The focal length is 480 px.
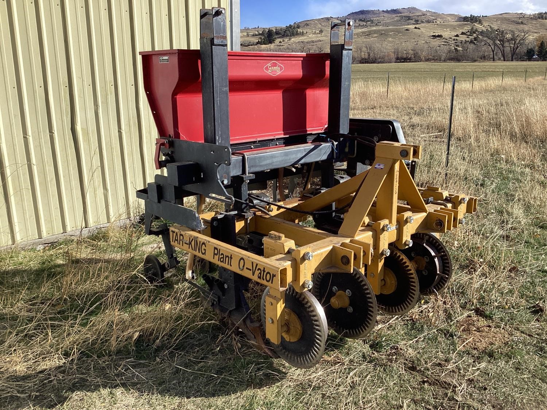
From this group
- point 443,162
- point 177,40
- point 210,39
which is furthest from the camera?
point 443,162

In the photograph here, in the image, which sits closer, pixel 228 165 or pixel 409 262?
pixel 228 165

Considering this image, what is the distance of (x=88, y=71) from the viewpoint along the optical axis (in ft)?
17.8

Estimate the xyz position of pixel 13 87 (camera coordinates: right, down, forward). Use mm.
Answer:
(-2678, -1208, 4926)

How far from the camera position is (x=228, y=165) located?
3006 mm

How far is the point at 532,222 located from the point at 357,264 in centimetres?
383

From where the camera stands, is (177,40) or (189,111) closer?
(189,111)

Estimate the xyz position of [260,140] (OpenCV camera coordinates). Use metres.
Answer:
(-0.10, -0.51, 3.78)

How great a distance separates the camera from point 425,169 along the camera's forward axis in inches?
298

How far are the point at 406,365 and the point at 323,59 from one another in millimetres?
2434

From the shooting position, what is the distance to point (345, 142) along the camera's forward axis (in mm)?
3967

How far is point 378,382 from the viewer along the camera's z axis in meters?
3.09

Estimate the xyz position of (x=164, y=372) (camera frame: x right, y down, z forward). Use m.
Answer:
(-0.74, 1.13, 3.24)

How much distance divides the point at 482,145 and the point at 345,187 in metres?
6.58

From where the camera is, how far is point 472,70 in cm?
4188

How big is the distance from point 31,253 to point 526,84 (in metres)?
22.8

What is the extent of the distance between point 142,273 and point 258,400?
1.93 metres

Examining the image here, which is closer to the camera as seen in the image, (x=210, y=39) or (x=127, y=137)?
(x=210, y=39)

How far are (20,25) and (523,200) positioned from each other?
6357 mm

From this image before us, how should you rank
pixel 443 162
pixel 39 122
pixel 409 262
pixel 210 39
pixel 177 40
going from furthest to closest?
pixel 443 162
pixel 177 40
pixel 39 122
pixel 409 262
pixel 210 39

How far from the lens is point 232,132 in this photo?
11.8ft

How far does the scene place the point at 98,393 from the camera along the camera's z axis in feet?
9.97

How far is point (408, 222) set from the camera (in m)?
3.26
